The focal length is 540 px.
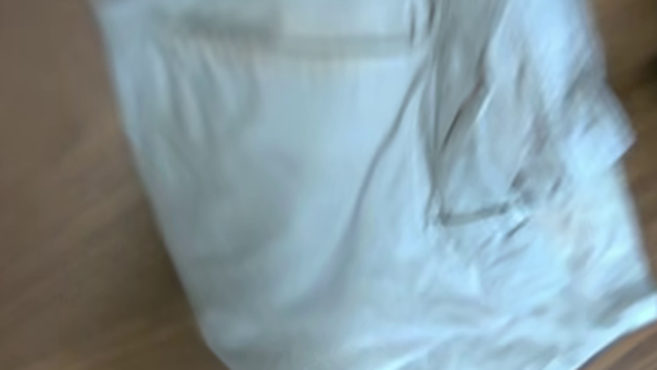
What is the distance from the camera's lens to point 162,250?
1.087ft

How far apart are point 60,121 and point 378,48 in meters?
0.190

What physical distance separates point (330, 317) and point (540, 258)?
0.148 metres

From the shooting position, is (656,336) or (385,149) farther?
(656,336)

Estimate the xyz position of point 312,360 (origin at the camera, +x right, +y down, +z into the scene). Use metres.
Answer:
(-0.010, 0.114, 0.344)

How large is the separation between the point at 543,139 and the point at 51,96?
0.985 feet

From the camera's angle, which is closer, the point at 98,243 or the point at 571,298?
the point at 98,243

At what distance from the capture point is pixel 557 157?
1.145 feet

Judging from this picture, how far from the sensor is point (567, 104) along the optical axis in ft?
1.139

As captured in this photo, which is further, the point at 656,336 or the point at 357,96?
the point at 656,336

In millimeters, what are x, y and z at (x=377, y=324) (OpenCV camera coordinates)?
(32, 92, 346)

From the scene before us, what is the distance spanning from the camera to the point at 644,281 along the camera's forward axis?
0.358m

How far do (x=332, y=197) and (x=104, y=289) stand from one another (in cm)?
14.7

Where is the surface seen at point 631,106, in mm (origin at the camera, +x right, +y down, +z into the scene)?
(206, -54, 351)

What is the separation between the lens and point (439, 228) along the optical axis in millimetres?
346

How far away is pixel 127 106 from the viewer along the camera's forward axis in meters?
0.324

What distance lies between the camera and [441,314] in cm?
35.0

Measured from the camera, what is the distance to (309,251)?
1.113 ft

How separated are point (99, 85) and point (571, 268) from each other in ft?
1.053

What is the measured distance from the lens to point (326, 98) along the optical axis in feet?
1.094

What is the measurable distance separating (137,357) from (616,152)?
0.340m
